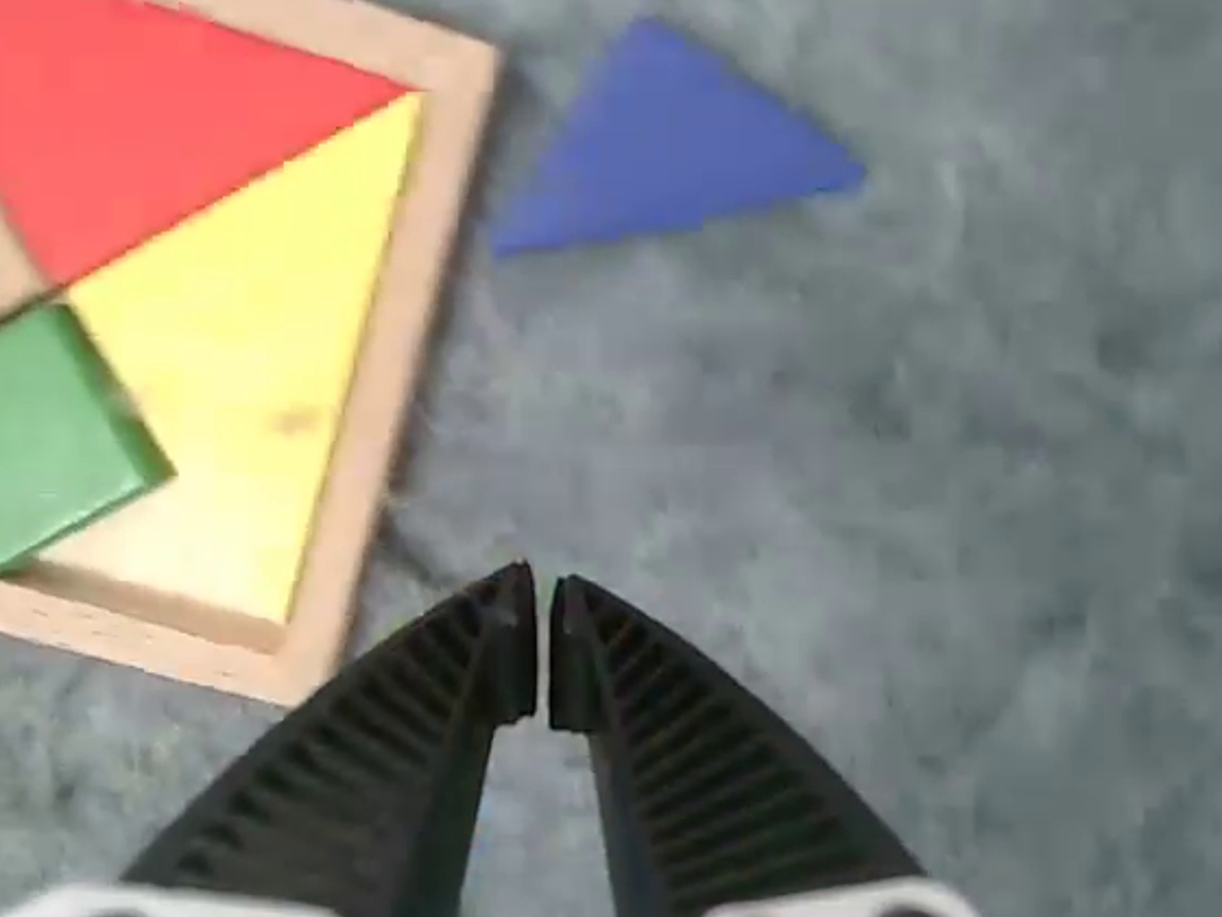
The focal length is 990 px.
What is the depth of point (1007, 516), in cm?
18.5
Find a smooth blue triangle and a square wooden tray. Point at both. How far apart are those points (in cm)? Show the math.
Smooth blue triangle: pixel (666, 134), depth ≈ 16.7 cm
Square wooden tray: pixel (409, 335), depth ≈ 17.1 cm
Gap in the image plane ≈ 5.5 cm
Depth gap = 17.1 − 16.7 = 0.4 cm
Total distance = √(gap in the image plane² + depth gap²) = √(5.5² + 0.4²) = 5.5 cm
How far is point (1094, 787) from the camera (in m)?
0.19
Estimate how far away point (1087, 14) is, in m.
0.17
